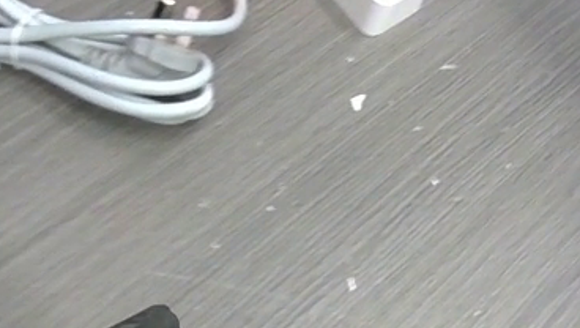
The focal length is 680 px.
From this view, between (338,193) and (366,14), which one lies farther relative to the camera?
(366,14)

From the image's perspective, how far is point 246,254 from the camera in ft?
1.146

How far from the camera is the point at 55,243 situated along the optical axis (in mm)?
338

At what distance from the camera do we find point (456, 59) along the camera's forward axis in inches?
16.30

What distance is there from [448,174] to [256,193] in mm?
110

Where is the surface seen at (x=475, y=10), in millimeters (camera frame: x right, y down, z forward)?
(117, -97, 429)

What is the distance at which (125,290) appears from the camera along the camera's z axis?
1.096 ft

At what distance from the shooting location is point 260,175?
36.7cm

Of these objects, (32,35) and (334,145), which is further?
(334,145)

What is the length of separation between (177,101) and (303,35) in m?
0.093

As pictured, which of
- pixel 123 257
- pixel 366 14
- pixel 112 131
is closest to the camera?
pixel 123 257

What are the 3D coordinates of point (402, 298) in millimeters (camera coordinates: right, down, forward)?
(60, 71, 352)

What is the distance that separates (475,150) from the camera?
39.2 centimetres

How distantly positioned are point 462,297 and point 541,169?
0.320 ft

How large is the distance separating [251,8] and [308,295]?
16.6 centimetres

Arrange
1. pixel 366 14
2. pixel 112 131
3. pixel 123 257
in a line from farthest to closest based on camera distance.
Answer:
1. pixel 366 14
2. pixel 112 131
3. pixel 123 257

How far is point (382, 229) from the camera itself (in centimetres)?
36.5

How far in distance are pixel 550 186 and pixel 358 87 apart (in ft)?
0.422

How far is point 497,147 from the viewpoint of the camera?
15.57 inches

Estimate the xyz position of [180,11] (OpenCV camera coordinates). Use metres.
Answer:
(-0.057, -0.081, 0.394)

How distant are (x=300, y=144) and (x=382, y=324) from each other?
0.349 ft

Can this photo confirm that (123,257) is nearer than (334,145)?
Yes

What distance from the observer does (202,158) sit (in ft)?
1.198
